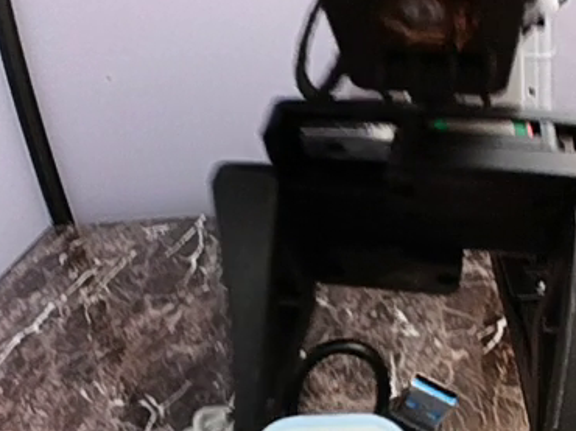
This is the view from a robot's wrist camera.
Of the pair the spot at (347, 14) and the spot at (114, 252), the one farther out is the spot at (114, 252).
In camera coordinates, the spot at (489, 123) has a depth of 5.4 inches.
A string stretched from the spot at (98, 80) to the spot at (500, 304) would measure 27.6 inches.
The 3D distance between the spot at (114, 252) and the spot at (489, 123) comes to 27.7 inches.
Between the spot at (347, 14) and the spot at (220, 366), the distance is 18.1 inches.
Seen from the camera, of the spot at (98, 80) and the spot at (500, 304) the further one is the spot at (98, 80).
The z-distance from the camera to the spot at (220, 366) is 20.2 inches.
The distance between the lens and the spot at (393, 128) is 5.8 inches.
